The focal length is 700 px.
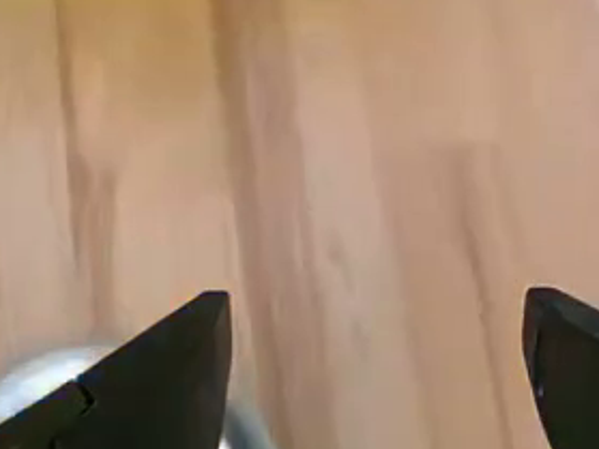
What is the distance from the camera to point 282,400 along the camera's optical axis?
20.4cm

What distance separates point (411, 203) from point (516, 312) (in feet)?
0.157

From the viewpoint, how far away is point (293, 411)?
0.667ft

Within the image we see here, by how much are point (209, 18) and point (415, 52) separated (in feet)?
0.230

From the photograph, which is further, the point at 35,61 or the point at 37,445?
the point at 35,61

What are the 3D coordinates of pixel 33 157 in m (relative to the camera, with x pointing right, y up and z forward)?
(-0.079, 0.020, 0.208)

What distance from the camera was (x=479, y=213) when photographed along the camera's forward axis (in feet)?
0.738

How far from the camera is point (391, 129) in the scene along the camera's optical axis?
22.7 cm

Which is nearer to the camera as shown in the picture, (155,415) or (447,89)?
(155,415)

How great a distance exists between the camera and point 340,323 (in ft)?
0.692

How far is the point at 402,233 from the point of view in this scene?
22.0 centimetres

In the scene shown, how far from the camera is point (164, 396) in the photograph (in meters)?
0.075

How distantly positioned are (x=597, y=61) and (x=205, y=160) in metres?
0.145

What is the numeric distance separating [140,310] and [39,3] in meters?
0.103

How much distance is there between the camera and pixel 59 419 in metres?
0.067

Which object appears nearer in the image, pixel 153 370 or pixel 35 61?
pixel 153 370

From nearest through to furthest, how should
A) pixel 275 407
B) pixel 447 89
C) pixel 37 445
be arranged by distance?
pixel 37 445 < pixel 275 407 < pixel 447 89

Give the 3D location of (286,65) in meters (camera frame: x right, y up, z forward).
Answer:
(-0.004, 0.052, 0.226)

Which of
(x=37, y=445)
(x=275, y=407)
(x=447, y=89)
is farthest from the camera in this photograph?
(x=447, y=89)

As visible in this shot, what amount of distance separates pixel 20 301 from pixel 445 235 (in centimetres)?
12.9

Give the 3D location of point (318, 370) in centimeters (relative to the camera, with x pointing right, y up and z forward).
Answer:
(0.6, -4.3, 20.7)

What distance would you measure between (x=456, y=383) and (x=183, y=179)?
0.103m

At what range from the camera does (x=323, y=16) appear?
23.2 cm
